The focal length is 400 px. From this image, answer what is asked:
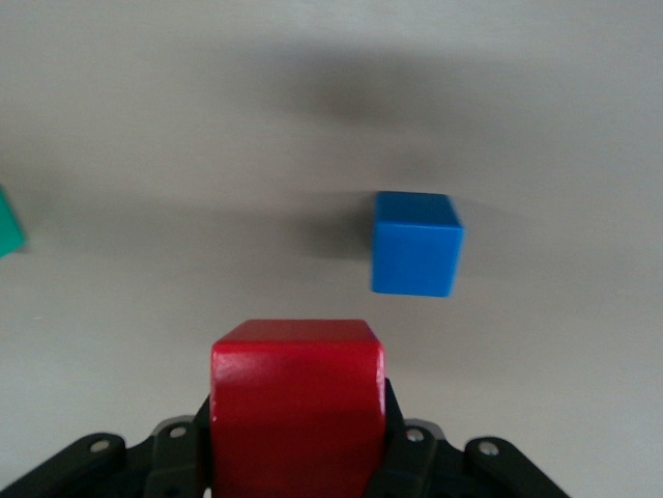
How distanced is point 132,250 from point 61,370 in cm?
17.6

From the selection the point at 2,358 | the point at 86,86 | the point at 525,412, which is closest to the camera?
the point at 86,86

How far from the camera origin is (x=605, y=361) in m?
0.319

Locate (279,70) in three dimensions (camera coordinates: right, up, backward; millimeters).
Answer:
(-33, 107, -237)

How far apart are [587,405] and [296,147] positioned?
1.073ft

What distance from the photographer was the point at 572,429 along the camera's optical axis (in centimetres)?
36.0

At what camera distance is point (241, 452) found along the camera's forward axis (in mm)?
118

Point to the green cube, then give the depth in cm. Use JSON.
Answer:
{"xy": [8, 223], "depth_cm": 29.2}

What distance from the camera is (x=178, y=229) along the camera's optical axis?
11.68 inches

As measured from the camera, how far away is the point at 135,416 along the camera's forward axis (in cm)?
40.8

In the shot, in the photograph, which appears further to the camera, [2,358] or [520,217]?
[2,358]

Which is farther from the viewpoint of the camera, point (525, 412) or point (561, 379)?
point (525, 412)

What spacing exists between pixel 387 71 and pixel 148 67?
0.145 metres

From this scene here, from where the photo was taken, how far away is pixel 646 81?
0.728 ft

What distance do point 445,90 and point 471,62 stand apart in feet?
0.065

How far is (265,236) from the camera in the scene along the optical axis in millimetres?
292

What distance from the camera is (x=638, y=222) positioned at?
0.261m

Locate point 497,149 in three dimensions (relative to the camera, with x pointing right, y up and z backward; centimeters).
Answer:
(10.1, 6.3, -24.7)
